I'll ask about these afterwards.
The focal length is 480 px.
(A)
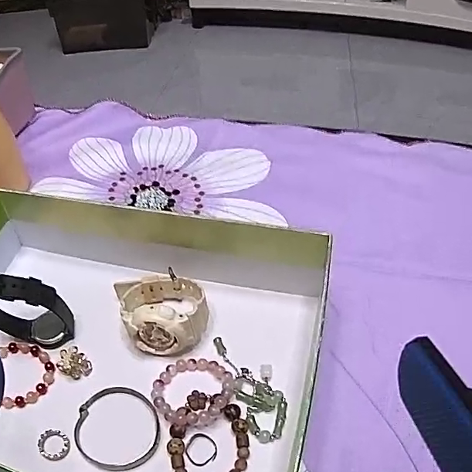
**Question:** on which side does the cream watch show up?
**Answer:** left

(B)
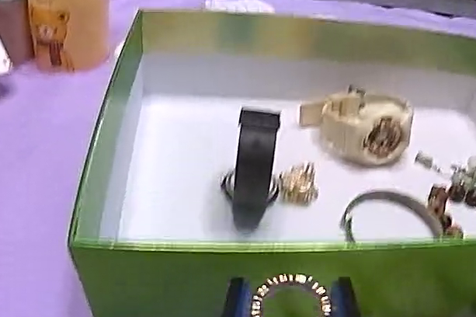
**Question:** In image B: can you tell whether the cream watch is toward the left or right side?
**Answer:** right

